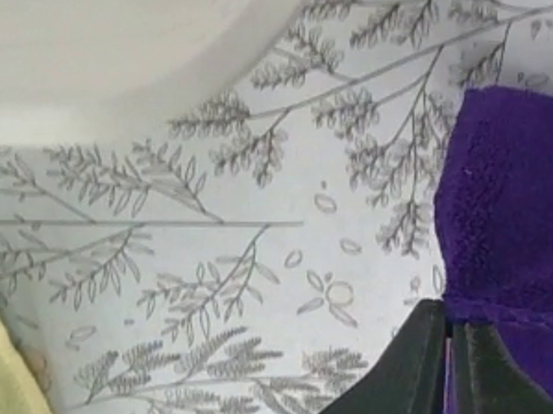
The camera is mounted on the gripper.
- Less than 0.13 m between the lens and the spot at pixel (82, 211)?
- No.
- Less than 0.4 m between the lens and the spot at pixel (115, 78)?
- Yes.
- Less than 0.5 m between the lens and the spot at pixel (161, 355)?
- Yes.
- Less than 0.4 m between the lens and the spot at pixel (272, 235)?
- Yes.
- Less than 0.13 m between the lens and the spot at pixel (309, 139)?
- No.
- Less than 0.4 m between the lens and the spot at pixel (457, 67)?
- Yes.
